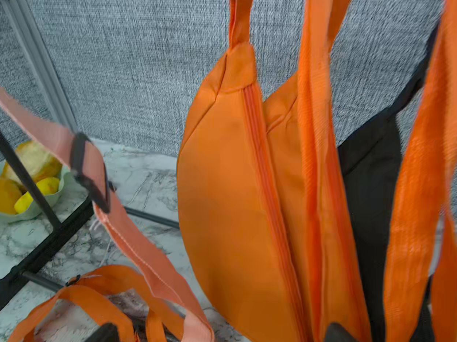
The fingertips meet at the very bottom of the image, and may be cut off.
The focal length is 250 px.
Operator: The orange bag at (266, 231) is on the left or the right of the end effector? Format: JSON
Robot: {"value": "right"}
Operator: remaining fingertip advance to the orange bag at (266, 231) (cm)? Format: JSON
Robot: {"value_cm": 14.7}
